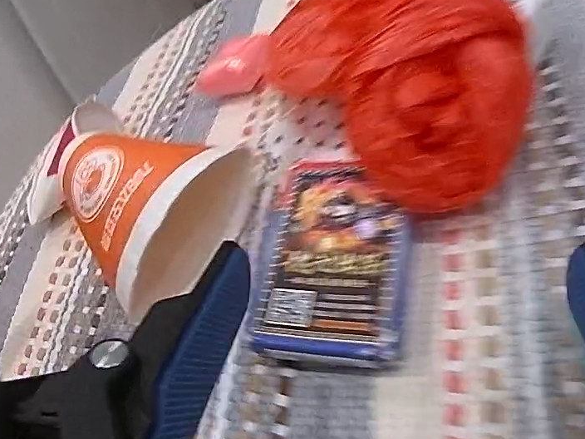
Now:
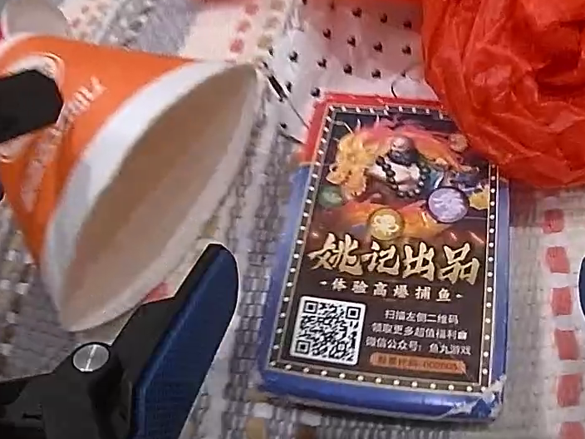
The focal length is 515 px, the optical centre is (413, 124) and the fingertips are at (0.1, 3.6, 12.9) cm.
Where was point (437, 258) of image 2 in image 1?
[357, 262]
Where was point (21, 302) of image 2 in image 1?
[99, 319]
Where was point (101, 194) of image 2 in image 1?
[152, 242]
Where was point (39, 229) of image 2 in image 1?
[113, 268]
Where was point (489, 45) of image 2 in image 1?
[380, 123]
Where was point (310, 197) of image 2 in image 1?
[283, 230]
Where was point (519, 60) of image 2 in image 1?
[401, 130]
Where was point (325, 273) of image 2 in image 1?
[289, 274]
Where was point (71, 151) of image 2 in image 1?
[131, 214]
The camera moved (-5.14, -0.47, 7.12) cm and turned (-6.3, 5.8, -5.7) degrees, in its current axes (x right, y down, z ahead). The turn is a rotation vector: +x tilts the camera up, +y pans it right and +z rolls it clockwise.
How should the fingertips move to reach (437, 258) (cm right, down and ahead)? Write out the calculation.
In image 1: (357, 262)
Lens distortion: small
With the camera's turn undone = (357, 262) rotated by (6.3, -5.8, 5.7) degrees = (295, 196)
Disparity in x = 295 - 437 = -142 px
Pixels from centre = 295 - 413 = -118 px
Depth = (focal length * move right - pixels from centre * move ahead) / disparity = (515 * (-5.14) - (-118) * 7.12) / (-142) = (-2647.1 - (-840.16)) / (-142) = -1806.94 / (-142) = 12.7 cm
Right of the camera = (x - centre x) * depth / focal length = (437 - 413) * 12.7 / 515 = 0.6 cm
Down from the camera = (y - centre y) * depth / focal length = (258 - 124) * 12.7 / 515 = 3.3 cm
From the fingertips = (right, down, depth) - fingertips = (0.6, 3.3, 12.7) - (0.1, 3.6, 12.9) = (0.5, -0.3, -0.2) cm
Would the fingertips close on that exact spot? yes
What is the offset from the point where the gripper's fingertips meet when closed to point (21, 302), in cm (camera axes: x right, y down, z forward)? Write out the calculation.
In image 1: (99, 319)
Lens distortion: significant, but it mostly cancels in the depth
With the camera's turn undone = (99, 319) rotated by (6.3, -5.8, 5.7) degrees = (18, 233)
Disparity in y = 233 - 302 = -69 px
Pixels from centre = 233 - 124 = 109 px
Depth = (focal length * move down - pixels from centre * move ahead) / disparity = (515 * (-0.47) - 109 * 7.12) / (-69) = (-242.05 - 776.08) / (-69) = -1018.13 / (-69) = 14.8 cm
Right of the camera ~ -15.3 cm
Down from the camera ~ 6.9 cm
From the fingertips = (right, down, depth) - fingertips = (-15.3, 6.9, 14.8) - (0.1, 3.6, 12.9) = (-15.4, 3.3, 1.9) cm
Would the fingertips close on that exact spot? no
